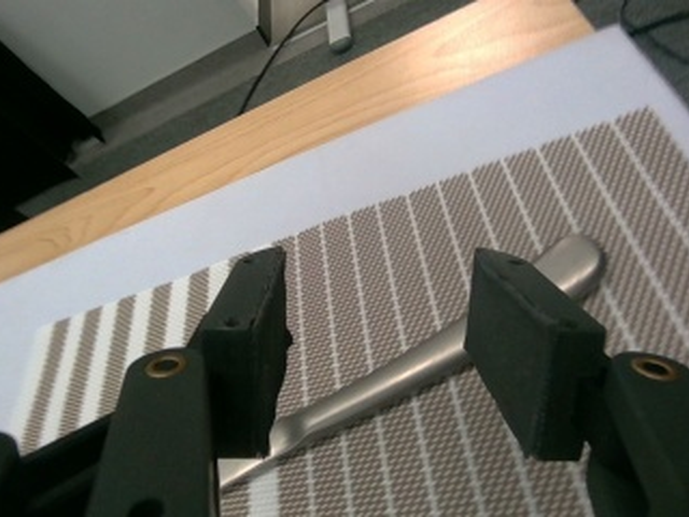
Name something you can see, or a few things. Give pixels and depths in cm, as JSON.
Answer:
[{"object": "striped brown-and-white placemat", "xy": [528, 203], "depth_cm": 16.7}]

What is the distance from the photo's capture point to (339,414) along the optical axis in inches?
6.05

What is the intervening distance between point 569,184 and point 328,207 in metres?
0.10

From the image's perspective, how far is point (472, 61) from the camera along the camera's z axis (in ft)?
0.79

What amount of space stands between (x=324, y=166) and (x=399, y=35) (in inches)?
49.26

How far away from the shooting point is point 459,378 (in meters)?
0.15

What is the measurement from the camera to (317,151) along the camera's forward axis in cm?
22.8

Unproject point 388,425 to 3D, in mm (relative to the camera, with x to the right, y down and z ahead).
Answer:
(14, 53, 148)

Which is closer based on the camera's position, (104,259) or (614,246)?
(614,246)

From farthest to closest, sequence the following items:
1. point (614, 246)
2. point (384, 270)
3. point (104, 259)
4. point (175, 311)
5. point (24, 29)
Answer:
1. point (24, 29)
2. point (104, 259)
3. point (175, 311)
4. point (384, 270)
5. point (614, 246)

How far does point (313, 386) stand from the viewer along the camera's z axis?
16.6 cm

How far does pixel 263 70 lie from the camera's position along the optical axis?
5.013 feet

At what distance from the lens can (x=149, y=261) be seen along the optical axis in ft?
0.79

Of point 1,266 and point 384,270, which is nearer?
point 384,270

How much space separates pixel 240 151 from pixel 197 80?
159.0 centimetres

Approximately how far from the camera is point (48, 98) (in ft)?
5.39

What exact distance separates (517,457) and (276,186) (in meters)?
0.16

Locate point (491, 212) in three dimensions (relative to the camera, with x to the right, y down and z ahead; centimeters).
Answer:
(5.4, -1.7, 17.2)
